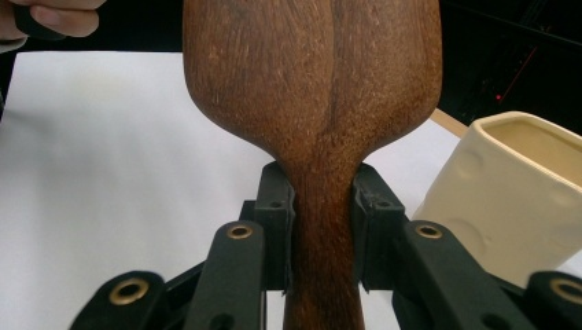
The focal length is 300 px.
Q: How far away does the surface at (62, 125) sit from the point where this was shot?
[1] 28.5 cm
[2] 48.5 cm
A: [1]
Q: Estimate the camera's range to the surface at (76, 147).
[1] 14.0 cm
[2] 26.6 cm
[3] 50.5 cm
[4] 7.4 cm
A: [2]
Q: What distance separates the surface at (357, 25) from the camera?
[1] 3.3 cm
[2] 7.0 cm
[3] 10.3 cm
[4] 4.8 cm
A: [2]
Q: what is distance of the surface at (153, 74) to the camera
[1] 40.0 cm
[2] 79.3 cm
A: [1]
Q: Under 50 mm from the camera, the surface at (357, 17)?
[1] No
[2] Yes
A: [1]
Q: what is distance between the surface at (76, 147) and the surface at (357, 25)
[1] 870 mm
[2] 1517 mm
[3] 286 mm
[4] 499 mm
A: [3]
